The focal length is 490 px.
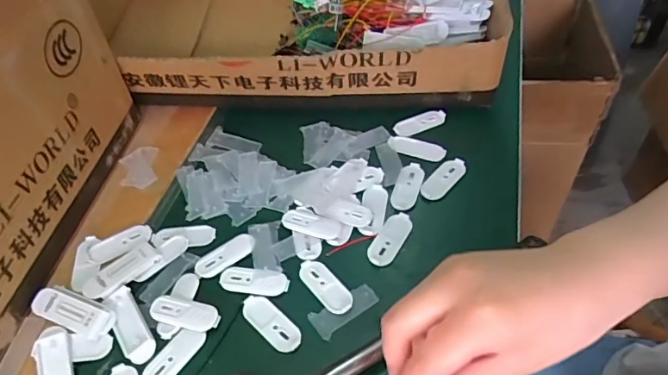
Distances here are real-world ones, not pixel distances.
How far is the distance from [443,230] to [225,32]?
13.87 inches

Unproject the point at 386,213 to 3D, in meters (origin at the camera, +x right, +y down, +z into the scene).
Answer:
(0.041, 0.021, 0.386)

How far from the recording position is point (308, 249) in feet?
1.200

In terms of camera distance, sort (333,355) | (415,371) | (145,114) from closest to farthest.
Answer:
(415,371), (333,355), (145,114)

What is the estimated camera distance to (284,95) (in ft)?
1.505

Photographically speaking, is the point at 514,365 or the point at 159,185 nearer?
the point at 514,365

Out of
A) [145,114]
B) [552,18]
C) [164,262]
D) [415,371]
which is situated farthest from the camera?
[552,18]

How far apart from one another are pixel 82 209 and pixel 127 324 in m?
0.114

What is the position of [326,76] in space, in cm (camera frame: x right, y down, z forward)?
(-0.7, -9.8, 43.5)

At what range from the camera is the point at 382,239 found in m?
0.369

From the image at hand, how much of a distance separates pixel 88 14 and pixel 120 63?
0.181ft

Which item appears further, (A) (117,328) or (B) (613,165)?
(B) (613,165)

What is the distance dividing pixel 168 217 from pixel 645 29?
1.803m

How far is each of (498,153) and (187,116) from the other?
1.007 feet

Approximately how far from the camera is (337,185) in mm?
404

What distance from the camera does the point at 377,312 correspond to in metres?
0.329

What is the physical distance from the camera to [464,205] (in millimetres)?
495

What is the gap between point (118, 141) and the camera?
433 mm

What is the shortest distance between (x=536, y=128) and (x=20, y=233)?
2.544ft

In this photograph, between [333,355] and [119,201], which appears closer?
[333,355]

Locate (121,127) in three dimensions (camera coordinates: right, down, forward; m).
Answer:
(-0.195, -0.055, 0.441)

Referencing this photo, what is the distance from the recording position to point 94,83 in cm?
39.4

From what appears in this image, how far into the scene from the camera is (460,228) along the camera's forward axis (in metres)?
0.498
